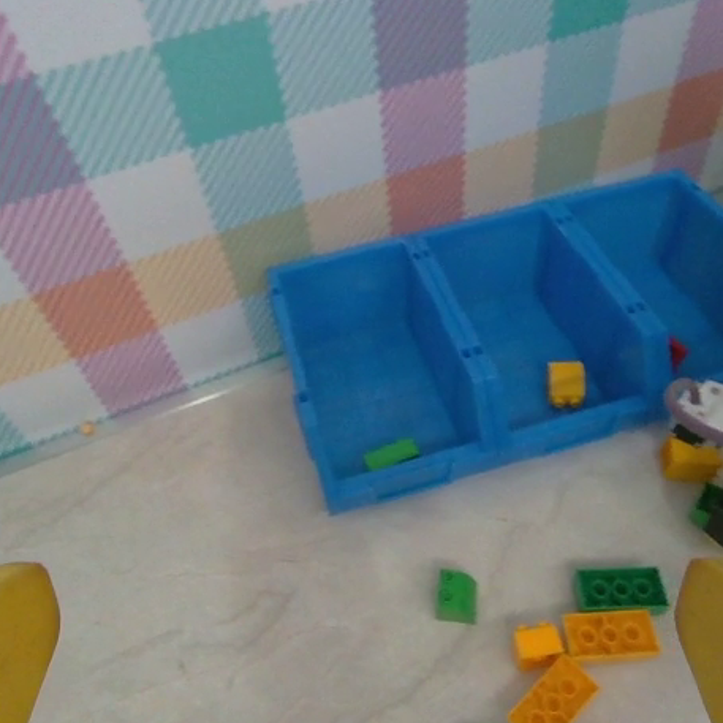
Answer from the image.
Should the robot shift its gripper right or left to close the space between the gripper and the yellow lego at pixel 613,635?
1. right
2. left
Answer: 1
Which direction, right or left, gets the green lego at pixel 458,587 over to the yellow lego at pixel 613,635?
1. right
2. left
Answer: 1
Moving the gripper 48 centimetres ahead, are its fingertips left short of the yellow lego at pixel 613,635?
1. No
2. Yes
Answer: 1
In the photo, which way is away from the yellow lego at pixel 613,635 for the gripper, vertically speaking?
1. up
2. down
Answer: 1
